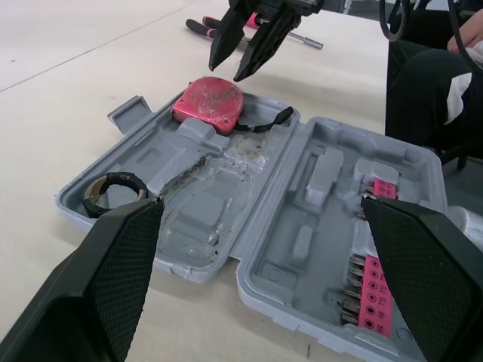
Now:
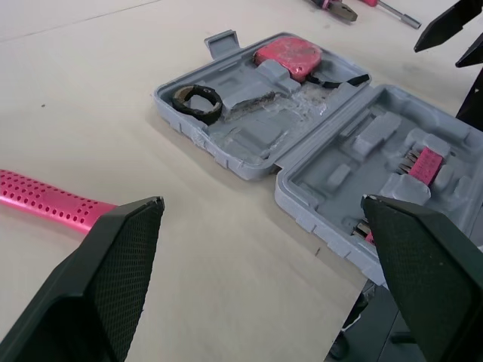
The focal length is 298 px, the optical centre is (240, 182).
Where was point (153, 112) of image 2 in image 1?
[62, 220]
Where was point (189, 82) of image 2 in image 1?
[99, 172]
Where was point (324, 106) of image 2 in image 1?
[263, 159]
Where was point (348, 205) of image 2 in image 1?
[323, 276]
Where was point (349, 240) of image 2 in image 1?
[343, 336]
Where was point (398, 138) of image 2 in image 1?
[347, 175]
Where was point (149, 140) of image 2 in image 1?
hidden
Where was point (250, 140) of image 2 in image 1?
[192, 226]
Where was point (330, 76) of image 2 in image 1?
[257, 119]
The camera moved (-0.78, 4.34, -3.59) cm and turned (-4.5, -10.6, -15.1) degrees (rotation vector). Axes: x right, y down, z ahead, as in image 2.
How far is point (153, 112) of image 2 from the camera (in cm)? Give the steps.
Match in image 1: (62, 220)
Lens distortion: small
With the camera's turn undone = (62, 220) rotated by (4.5, 10.6, 15.1) degrees = (129, 158)
Parallax in y = 158 - 112 = 46 px
Pixels from centre = 158 - 182 = -24 px
Depth = (focal length × move down - pixels from centre × move ahead) / parallax = (298 × 4.34 - (-24) × (-3.59)) / 46 = (1293.32 - 86.16) / 46 = 1207.16 / 46 = 26.2 cm
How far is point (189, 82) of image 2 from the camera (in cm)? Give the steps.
Match in image 1: (99, 172)
Lens distortion: small
With the camera's turn undone = (99, 172) rotated by (4.5, 10.6, 15.1) degrees = (170, 123)
Parallax in y = 123 - 82 = 41 px
Pixels from centre = 123 - 182 = -59 px
Depth = (focal length × move down - pixels from centre × move ahead) / parallax = (298 × 4.34 - (-59) × (-3.59)) / 41 = (1293.32 - 211.81) / 41 = 1081.51 / 41 = 26.4 cm
